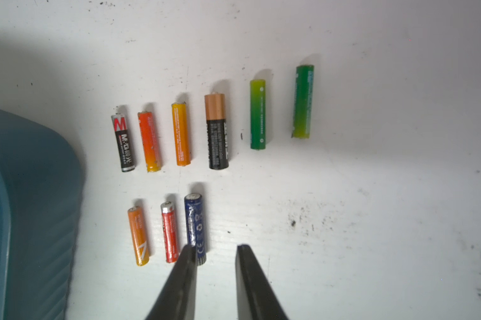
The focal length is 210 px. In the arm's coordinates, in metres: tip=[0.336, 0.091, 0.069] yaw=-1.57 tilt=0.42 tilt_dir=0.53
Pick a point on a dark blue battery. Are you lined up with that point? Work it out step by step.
Dark blue battery: pixel (194, 209)
Spot straight below the gripper: (229, 200)
Gap right in the picture ≈ -0.025 m
Gap up in the picture ≈ -0.005 m
Picture right, in the arm's axes = (cos(yaw), sin(yaw)) = (cos(-1.57), sin(-1.57)) = (0.001, -1.000)
Picture up, in the arm's axes = (-sin(yaw), cos(yaw)) = (1.000, 0.001)
Move = gap right × picture right + gap up × picture up = -0.025 × (0.001, -1.000) + (-0.005) × (1.000, 0.001) = (-0.005, 0.025) m
Goal = tip + move = (0.336, 0.091) + (-0.005, 0.025) = (0.331, 0.116) m
Distance to move = √((-0.005)² + 0.025²) = 0.025 m
Lined up (within 0.02 m)? 0.025 ≥ 0.02, so no
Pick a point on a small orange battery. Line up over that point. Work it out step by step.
Small orange battery: pixel (135, 212)
Spot straight below the gripper: (229, 200)
Gap right in the picture ≈ -0.074 m
Gap up in the picture ≈ -0.013 m
Picture right, in the arm's axes = (cos(yaw), sin(yaw)) = (cos(-1.57), sin(-1.57)) = (0.001, -1.000)
Picture up, in the arm's axes = (-sin(yaw), cos(yaw)) = (1.000, 0.001)
Move = gap right × picture right + gap up × picture up = -0.074 × (0.001, -1.000) + (-0.013) × (1.000, 0.001) = (-0.013, 0.074) m
Goal = tip + move = (0.336, 0.091) + (-0.013, 0.074) = (0.323, 0.165) m
Distance to move = √((-0.013)² + 0.074²) = 0.075 m
Lined up before moving (within 0.02 m)? 0.075 ≥ 0.02, so no
